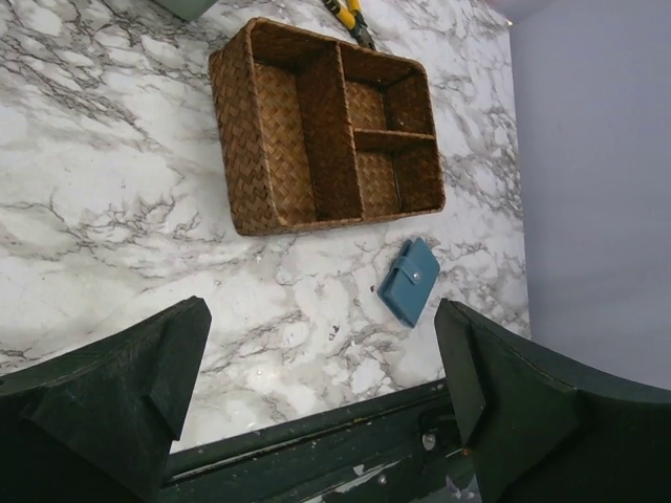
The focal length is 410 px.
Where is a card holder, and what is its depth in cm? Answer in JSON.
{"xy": [409, 281], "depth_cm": 55.1}
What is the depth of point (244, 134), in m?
0.372
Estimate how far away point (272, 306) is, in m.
0.438
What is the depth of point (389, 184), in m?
0.574
